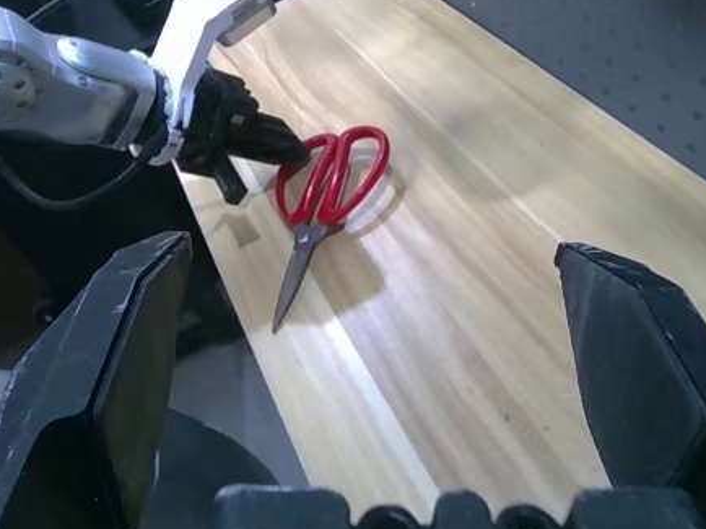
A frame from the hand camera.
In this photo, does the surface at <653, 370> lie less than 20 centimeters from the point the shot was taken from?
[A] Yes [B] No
A

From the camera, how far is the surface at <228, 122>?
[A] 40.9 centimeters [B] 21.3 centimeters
A

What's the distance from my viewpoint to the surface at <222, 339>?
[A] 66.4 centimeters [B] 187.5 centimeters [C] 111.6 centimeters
C

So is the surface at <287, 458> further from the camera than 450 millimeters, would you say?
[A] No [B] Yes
B

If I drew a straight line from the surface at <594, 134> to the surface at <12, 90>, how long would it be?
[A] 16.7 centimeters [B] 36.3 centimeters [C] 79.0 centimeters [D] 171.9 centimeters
B

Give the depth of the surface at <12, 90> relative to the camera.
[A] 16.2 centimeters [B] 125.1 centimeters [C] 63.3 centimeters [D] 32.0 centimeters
D

